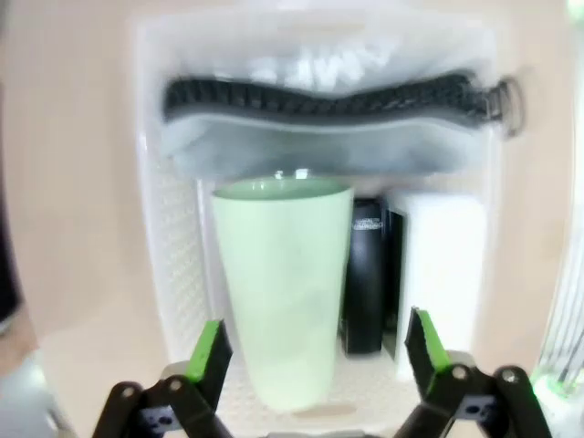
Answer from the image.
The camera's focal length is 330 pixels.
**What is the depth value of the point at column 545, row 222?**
0.285 m

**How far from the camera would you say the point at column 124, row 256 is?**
0.283 m

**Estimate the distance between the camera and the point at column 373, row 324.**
0.251 m

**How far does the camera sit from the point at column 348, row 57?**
0.263 m

